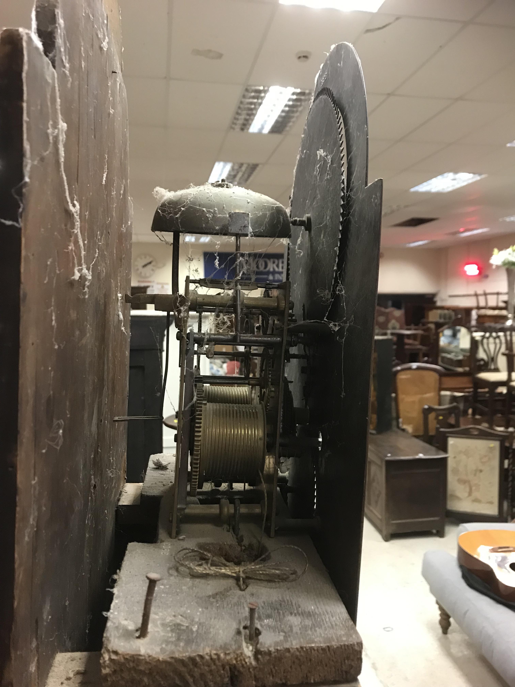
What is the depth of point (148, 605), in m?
0.779
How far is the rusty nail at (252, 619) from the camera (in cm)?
79.4
